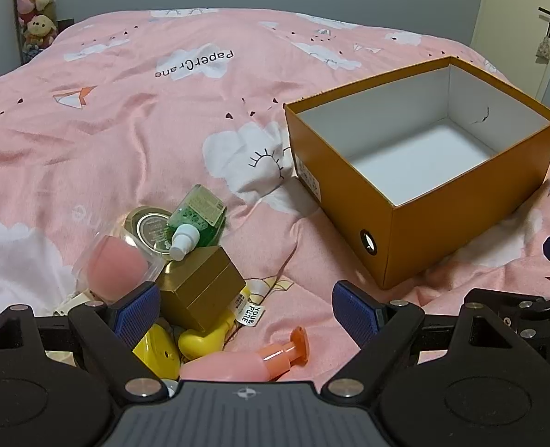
Q: quick check: the point at (302, 238) or the point at (16, 81) closer to cam?
A: the point at (302, 238)
B: the point at (16, 81)
A: A
Q: I'm wondering how far the point at (7, 277) is from the point at (208, 115).
A: 56.0 centimeters
B: 20.6 centimeters
C: 34.0 centimeters
A: C
Q: At what distance from the camera does the point at (208, 115) appear?
A: 25.2 centimeters
B: 46.1 centimeters
A: B
Q: distance the point at (370, 121) and the point at (374, 48)
A: 45.2 centimeters
B: 76.4 centimeters
A: B
Q: The point at (370, 121) or the point at (74, 82), farther from camera?
A: the point at (74, 82)
B: the point at (370, 121)
A: A
Q: camera to the point at (7, 277) distance pls
A: 14.6 centimeters
B: 21.5 centimeters
A: B
